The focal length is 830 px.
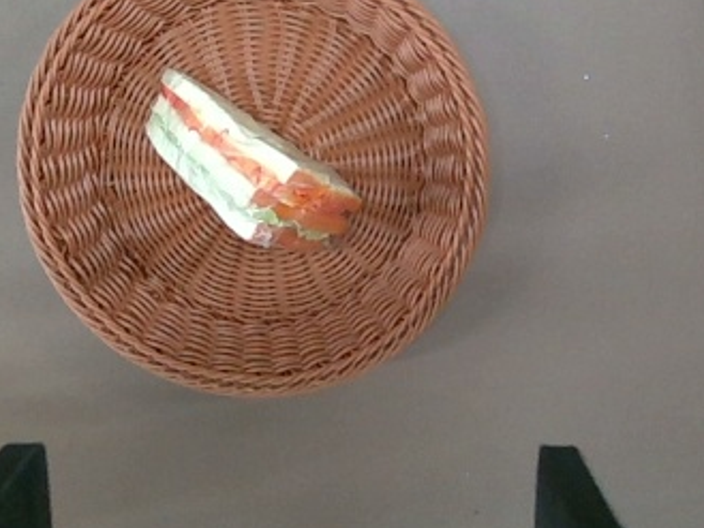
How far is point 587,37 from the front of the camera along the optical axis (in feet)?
1.786

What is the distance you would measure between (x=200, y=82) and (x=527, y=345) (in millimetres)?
294

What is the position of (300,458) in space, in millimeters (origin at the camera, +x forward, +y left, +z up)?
(625, 38, -142)

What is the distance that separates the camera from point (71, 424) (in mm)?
618

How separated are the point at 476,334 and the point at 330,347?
4.41 inches

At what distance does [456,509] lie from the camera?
0.636 m

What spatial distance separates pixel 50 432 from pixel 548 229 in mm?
389

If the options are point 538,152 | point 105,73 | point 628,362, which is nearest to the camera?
point 105,73

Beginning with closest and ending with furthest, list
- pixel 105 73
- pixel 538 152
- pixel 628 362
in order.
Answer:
pixel 105 73 < pixel 538 152 < pixel 628 362

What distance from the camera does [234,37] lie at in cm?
53.3

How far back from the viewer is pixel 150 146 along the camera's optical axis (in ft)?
1.800

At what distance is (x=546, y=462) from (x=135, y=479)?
1.767 feet

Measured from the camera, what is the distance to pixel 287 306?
57.9cm

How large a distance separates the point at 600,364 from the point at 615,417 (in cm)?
4.4

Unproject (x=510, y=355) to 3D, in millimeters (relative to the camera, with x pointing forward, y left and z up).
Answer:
(604, -114, -65)

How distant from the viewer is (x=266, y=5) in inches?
20.79

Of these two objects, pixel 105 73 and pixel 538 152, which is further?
pixel 538 152

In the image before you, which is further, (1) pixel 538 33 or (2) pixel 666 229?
(2) pixel 666 229

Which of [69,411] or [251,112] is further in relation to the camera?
[69,411]

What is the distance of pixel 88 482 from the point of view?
63.0 centimetres

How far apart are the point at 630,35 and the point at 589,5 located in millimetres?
35

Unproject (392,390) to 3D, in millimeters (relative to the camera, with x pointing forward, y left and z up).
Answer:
(611, -30, -90)

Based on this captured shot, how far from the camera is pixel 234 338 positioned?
57.3cm
